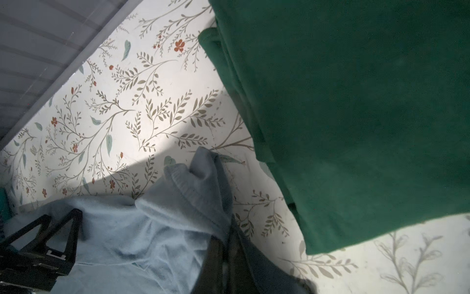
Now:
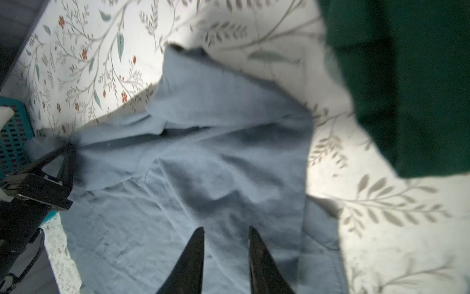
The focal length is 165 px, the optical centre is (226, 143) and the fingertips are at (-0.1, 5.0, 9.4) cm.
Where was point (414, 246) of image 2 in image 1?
[344, 292]
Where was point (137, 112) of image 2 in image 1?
[124, 197]
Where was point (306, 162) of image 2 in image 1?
[262, 233]
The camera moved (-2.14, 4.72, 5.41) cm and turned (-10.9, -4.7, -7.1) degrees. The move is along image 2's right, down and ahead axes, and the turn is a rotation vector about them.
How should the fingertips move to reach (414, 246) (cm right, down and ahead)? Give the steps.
Match in image 1: (344, 292)
Lens distortion: small
Without the rotation = (344, 292) rotated by (10.9, 4.7, 7.1) degrees = (330, 261)
Disparity in x = 330 - 414 = -84 px
Pixels from centre = 330 - 226 = 104 px
Depth = (focal length * move right - pixels from centre * move ahead) / disparity = (165 * (-2.14) - 104 * 5.41) / (-84) = (-353.1 - 562.64) / (-84) = -915.74 / (-84) = 10.9 cm
Right of the camera ~ 12.4 cm
Down from the camera ~ 6.4 cm
Offset = (right, down, depth) - fingertips = (12.4, 6.4, 10.9) - (-0.1, 5.0, 9.4) = (12.5, 1.4, 1.5) cm
If I closed now, would that point be between the fingertips? no
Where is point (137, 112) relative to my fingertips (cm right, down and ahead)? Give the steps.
Match in image 1: (124, 197)
Lens distortion: small, but non-square pixels can throw off triangulation
Estimated depth ~ 21.5 cm
Right of the camera ~ -11.6 cm
Down from the camera ~ -3.7 cm
Offset = (right, down, depth) - fingertips = (-11.6, -3.7, 21.5) - (-0.1, 5.0, 9.4) = (-11.5, -8.7, 12.1) cm
If I closed now, would that point be between the fingertips? no
